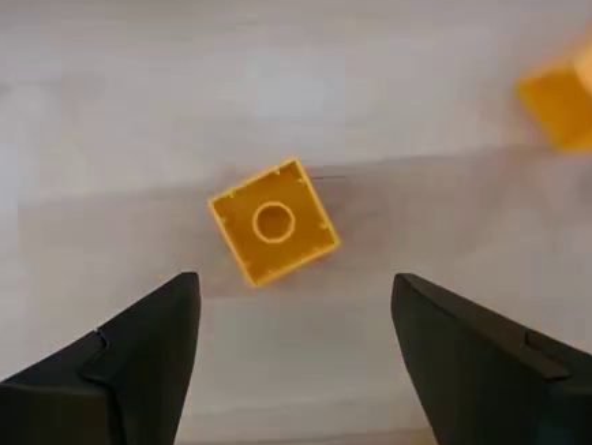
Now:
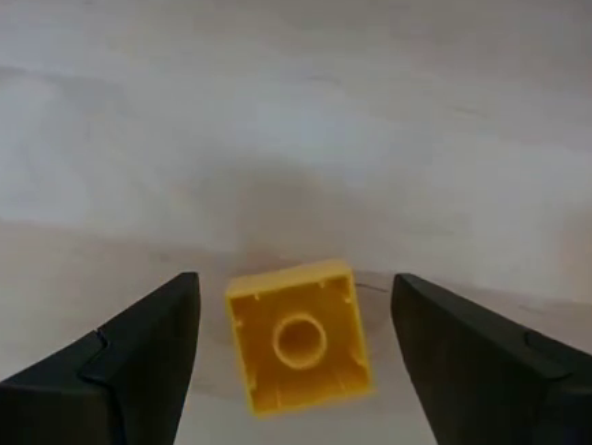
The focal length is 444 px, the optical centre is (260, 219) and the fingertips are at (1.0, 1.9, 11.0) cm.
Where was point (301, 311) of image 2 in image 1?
[268, 199]
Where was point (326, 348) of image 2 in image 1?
[295, 222]
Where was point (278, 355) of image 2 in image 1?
[260, 236]
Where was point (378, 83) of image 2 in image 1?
[290, 17]
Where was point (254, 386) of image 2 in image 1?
[248, 265]
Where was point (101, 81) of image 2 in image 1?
[77, 74]
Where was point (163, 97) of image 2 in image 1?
[127, 73]
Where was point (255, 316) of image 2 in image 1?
[234, 210]
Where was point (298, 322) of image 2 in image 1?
[268, 208]
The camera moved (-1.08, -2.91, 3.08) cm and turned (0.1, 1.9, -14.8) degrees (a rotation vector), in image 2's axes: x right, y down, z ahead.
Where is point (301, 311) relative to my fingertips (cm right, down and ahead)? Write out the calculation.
Match in image 1: (268, 199)
Lens distortion: small
Without the rotation = (268, 199) rotated by (-0.1, -1.9, 14.8) degrees = (258, 201)
Shift in y = 201 − 311 = -110 px
Pixels from centre = 201 − 219 = -18 px
Depth = (focal length × move down − pixels from centre × move ahead) ÷ shift = (444 × (-2.91) − (-18) × 3.08) ÷ (-110) = (-1292.04 − (-55.44)) ÷ (-110) = -1236.6 ÷ (-110) = 11.2 cm
Right of the camera = (x − centre x) × depth ÷ focal length = (301 − 260) × 11.2 ÷ 444 = 1.0 cm
Down from the camera = (y − centre y) × depth ÷ focal length = (311 − 219) × 11.2 ÷ 444 = 2.3 cm
Offset = (right, down, depth) − fingertips = (1.0, 2.3, 11.2) − (1.0, 1.9, 11.0) = (0.0, 0.4, 0.2) cm
Is that point where the fingertips would close? yes
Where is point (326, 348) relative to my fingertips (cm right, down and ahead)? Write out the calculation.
Match in image 1: (295, 222)
Lens distortion: small
Without the rotation = (295, 222) rotated by (-0.1, -1.9, 14.8) degrees = (278, 230)
Shift in y = 230 − 348 = -118 px
Pixels from centre = 230 − 219 = 11 px
Depth = (focal length × move down − pixels from centre × move ahead) ÷ shift = (444 × (-2.91) − 11 × 3.08) ÷ (-118) = (-1292.04 − 33.88) ÷ (-118) = -1325.92 ÷ (-118) = 11.2 cm
Right of the camera = (x − centre x) × depth ÷ focal length = (326 − 260) × 11.2 ÷ 444 = 1.7 cm
Down from the camera = (y − centre y) × depth ÷ focal length = (348 − 219) × 11.2 ÷ 444 = 3.3 cm
Offset = (right, down, depth) − fingertips = (1.7, 3.3, 11.2) − (1.0, 1.9, 11.0) = (0.7, 1.4, 0.2) cm
Is that point where the fingertips would close? maybe
